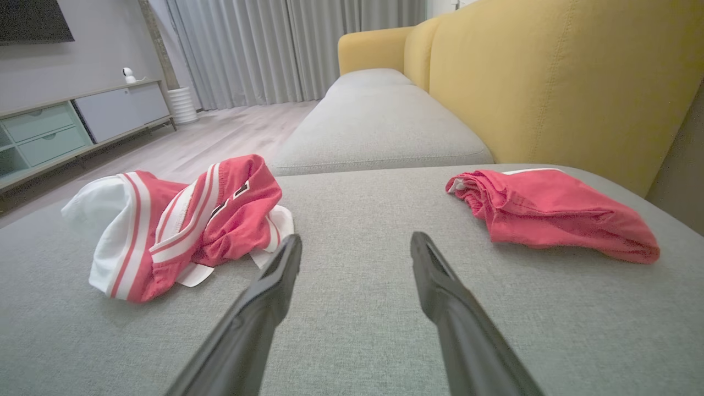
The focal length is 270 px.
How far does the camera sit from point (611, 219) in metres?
0.219

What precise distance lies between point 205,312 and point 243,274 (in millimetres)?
46

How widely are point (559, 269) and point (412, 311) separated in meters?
0.141

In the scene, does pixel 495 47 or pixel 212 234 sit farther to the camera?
pixel 495 47

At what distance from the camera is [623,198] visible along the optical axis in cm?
35.7

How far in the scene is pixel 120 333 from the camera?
0.221m

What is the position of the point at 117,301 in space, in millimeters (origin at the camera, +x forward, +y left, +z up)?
(249, 223, -77)

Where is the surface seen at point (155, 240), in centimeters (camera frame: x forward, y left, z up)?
(25.8, 19.0, -2.0)

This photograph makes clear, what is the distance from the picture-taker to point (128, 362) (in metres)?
0.201

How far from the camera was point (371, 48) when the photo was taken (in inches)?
97.51

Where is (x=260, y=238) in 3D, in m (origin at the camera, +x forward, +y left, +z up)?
(0.249, 0.085, -0.017)

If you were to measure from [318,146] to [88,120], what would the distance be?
2248 millimetres

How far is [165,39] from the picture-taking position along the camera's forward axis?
305.8cm

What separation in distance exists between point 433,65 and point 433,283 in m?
1.528

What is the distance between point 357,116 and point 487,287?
73.6cm

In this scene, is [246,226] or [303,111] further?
[303,111]

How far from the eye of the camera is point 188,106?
118.13 inches

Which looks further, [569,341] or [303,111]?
[303,111]

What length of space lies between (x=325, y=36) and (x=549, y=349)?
12.699ft

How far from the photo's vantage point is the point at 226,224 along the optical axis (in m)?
0.261

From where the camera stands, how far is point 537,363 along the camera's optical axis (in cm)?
17.5

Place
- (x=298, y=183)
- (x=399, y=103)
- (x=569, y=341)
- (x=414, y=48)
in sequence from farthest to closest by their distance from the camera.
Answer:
(x=414, y=48) → (x=399, y=103) → (x=298, y=183) → (x=569, y=341)

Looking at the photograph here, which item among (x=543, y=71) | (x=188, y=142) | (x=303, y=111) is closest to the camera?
(x=543, y=71)
